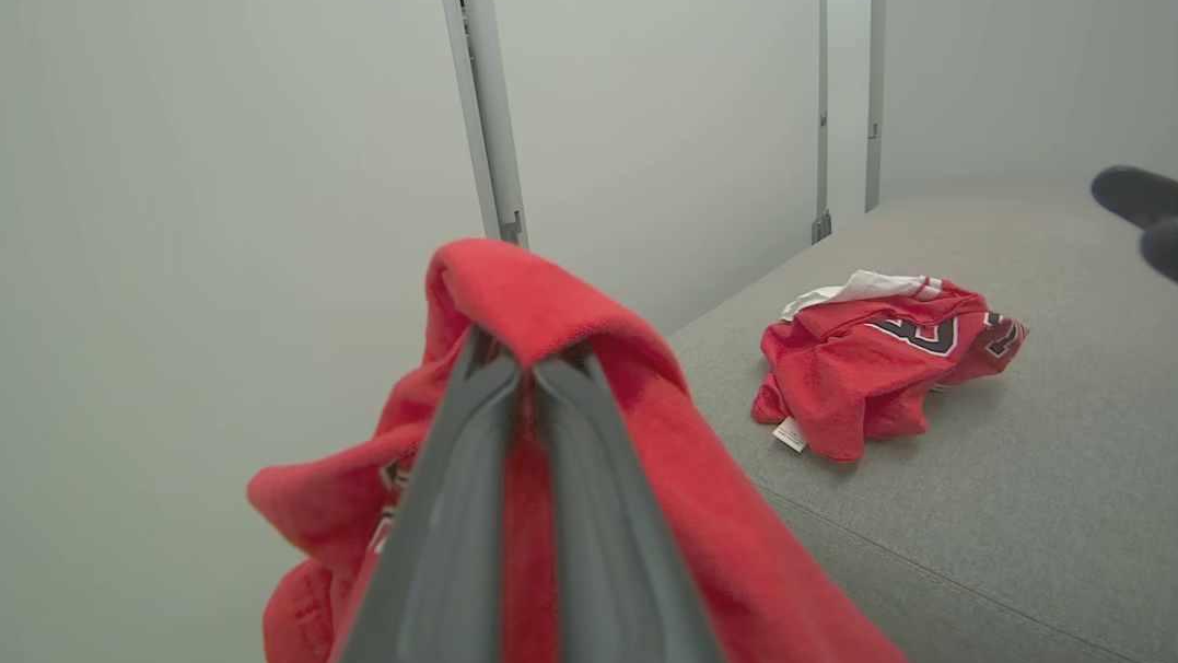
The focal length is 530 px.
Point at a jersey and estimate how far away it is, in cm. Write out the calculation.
Position in the image: (881, 374)
Edge pixels: (773, 432), (960, 287)
Size in pixels = √((960 − 773)² + (432 − 287)²) = 237 px
Physical size ≈ 19.5 cm
Depth = focal length × physical size / size in pixels = 530 × 19.5 / 237 = 43.6 cm
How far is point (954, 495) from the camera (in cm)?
37.4
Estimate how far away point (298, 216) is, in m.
0.59
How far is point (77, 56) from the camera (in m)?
0.44
